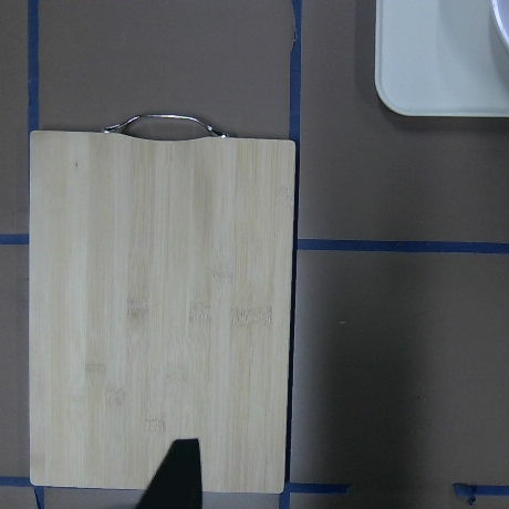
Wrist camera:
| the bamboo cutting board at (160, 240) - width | 9.4 in |
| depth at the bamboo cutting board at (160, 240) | 18.3 in |
